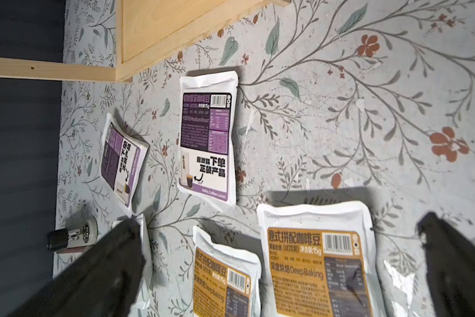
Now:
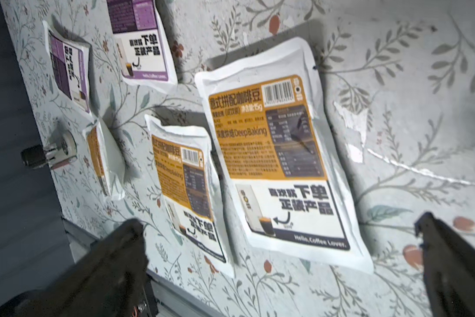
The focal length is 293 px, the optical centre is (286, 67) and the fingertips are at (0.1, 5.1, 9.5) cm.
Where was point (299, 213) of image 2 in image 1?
out of view
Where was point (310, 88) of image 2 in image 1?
[366, 246]
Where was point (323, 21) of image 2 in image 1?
[380, 190]
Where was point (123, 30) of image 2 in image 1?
[193, 147]
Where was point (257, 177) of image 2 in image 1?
out of view
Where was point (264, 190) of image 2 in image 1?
out of view
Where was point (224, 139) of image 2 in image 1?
[278, 272]
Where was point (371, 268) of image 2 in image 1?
out of view
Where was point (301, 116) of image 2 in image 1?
[357, 269]
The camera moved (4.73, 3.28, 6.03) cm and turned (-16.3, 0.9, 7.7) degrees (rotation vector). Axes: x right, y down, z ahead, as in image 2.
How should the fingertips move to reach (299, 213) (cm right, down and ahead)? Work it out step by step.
Match in image 1: out of view, so can't triangulate
Depth by eye ~ 18.4 cm
Right of the camera ~ 0.8 cm
Down from the camera ~ 8.5 cm
From the fingertips = (right, down, depth) - fingertips = (0.8, 8.5, 18.4) - (0.1, 5.1, 9.5) = (0.7, 3.4, 8.9) cm
Between the fingers? no
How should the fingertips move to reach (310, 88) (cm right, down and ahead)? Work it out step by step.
Match in image 1: (366, 246)
Lens distortion: small
With the camera's turn undone = (366, 246) rotated by (16.3, -0.9, -7.7) degrees = (368, 136)
Parallax in x = 368 - 310 = 58 px
Pixels from centre = 368 - 286 = 82 px
Depth = (focal length * move right - pixels from centre * move ahead) / parallax = (293 * 4.73 - 82 * 6.03) / 58 = (1385.89 - 494.46) / 58 = 891.43 / 58 = 15.4 cm
Right of the camera = (x - centre x) * depth / focal length = (310 - 286) * 15.4 / 293 = 1.3 cm
Down from the camera = (y - centre y) * depth / focal length = (88 - 67) * 15.4 / 293 = 1.1 cm
From the fingertips = (right, down, depth) - fingertips = (1.3, 1.1, 15.4) - (0.1, 5.1, 9.5) = (1.2, -4.0, 5.9) cm
Between the fingers? no
